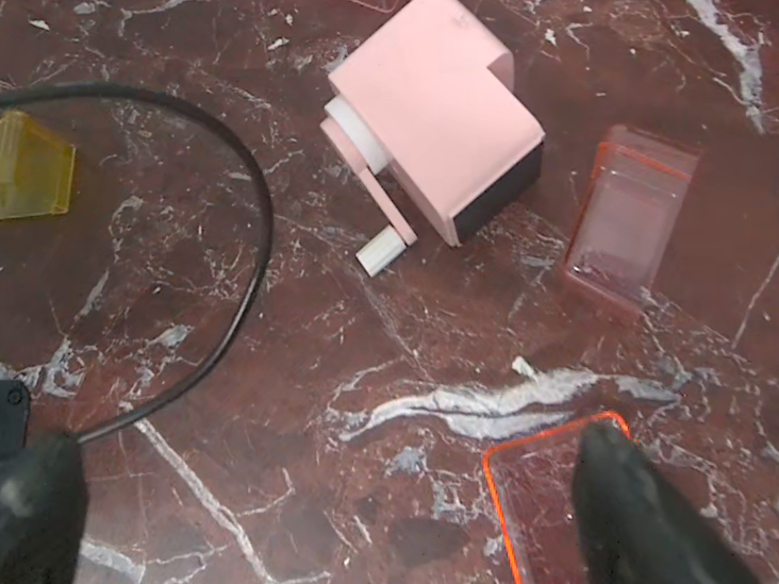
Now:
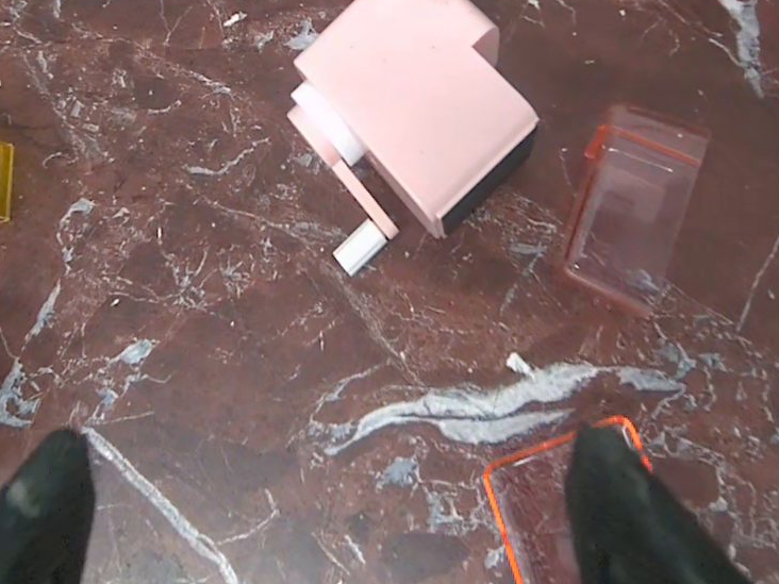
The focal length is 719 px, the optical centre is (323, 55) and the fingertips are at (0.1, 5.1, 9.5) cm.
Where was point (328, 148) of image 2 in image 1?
[356, 158]
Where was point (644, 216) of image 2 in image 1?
[641, 233]
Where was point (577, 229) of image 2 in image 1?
[577, 242]
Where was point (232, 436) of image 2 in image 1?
[256, 417]
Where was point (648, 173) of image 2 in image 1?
[646, 194]
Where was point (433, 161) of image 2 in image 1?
[446, 169]
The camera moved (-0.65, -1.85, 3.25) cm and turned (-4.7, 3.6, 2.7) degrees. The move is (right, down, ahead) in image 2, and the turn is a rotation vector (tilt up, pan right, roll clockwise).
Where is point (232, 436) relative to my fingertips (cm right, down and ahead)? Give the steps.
In image 1: (256, 417)
Lens distortion: small
With the camera's turn undone = (256, 417) rotated by (4.7, -3.6, -2.7) degrees = (229, 352)
Shift in y = 352 - 436 = -84 px
Pixels from centre = 352 - 55 = 297 px
Depth = (focal length * move down - pixels from centre * move ahead) / shift = (719 * (-1.85) - 297 * 3.25) / (-84) = (-1330.15 - 965.25) / (-84) = -2295.4 / (-84) = 27.3 cm
Right of the camera ~ -3.5 cm
Down from the camera ~ 13.6 cm
Offset = (right, down, depth) - fingertips = (-3.5, 13.6, 27.3) - (0.1, 5.1, 9.5) = (-3.6, 8.5, 17.8) cm
Between the fingers? no
